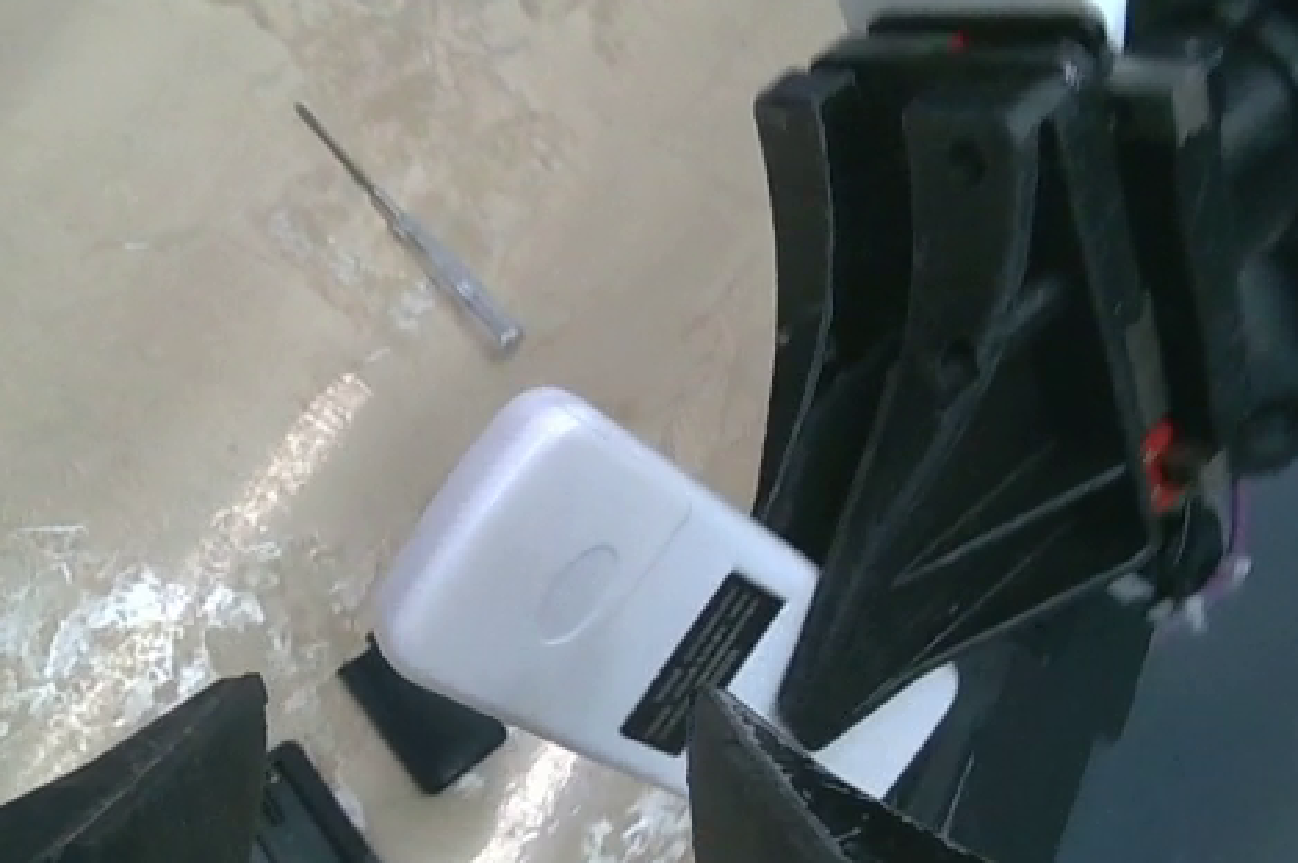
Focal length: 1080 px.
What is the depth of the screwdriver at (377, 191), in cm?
45.2
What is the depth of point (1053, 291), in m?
0.178
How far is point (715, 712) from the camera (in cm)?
13.0
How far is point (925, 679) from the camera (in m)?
0.225
